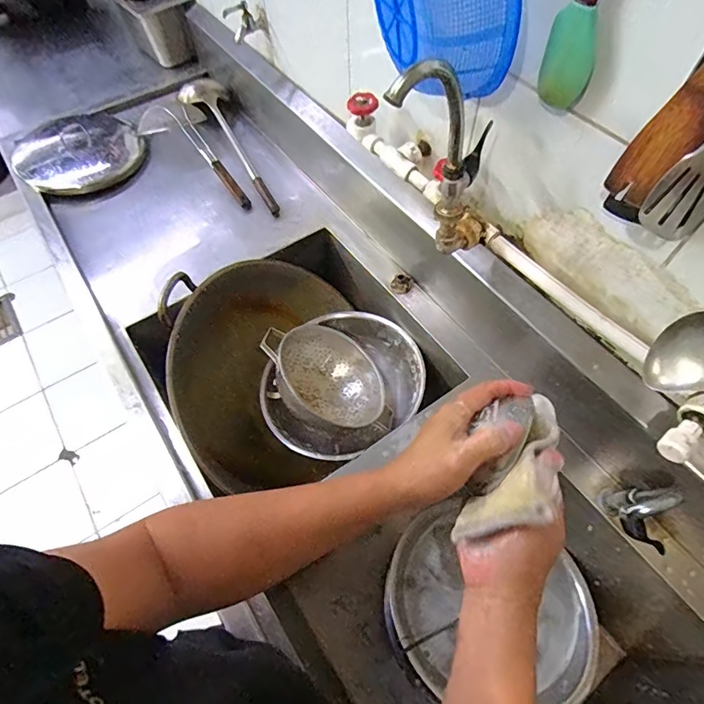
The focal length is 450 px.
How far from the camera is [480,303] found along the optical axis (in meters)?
0.797

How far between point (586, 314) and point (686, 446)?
0.213m

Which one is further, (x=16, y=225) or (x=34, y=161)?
(x=16, y=225)

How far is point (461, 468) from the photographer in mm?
375

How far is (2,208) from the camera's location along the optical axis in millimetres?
2262

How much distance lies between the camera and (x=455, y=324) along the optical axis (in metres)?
0.844

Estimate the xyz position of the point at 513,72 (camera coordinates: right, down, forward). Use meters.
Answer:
(0.187, -0.323, 0.520)

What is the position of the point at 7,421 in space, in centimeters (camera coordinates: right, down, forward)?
(-123.6, 25.0, 161.3)

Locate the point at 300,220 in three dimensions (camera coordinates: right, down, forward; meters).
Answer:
(-0.114, -0.292, 1.002)

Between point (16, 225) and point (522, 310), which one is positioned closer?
point (522, 310)

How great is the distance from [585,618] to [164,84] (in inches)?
65.22

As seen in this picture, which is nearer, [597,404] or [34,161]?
[597,404]

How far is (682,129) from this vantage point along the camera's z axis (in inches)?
14.26

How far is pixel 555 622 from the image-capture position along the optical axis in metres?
0.754

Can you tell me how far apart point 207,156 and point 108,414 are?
40.63 inches

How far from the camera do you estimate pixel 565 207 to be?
1.836 feet

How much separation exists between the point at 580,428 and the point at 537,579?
1.327ft

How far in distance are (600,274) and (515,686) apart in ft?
1.498

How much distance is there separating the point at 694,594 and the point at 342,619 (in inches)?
22.67

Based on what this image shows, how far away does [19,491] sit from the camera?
1511 mm

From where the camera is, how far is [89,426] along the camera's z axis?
5.214ft

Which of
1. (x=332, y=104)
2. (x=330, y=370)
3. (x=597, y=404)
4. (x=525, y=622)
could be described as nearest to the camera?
(x=525, y=622)

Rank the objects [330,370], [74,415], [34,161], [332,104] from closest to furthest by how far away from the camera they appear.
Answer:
[332,104], [330,370], [34,161], [74,415]
